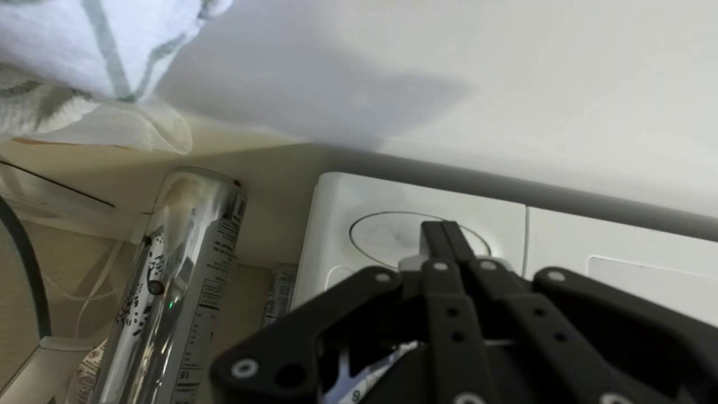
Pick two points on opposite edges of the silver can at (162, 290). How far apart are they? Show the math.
True span ≈ 5.0 cm
Endpoints: (131, 280), (218, 308)
Apparent span = √((218 − 131)² + (308 − 280)²) = 91 px
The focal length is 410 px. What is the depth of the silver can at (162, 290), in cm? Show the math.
Distance = focal length × true span ÷ apparent span = 410 × 5.0 ÷ 91 = 22.5 cm
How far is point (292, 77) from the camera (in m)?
0.154
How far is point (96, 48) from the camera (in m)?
0.083
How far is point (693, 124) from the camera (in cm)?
14.3
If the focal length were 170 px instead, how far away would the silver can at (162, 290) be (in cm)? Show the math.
Distance = focal length × true span ÷ apparent span = 170 × 5.0 ÷ 91 = 9.3 cm
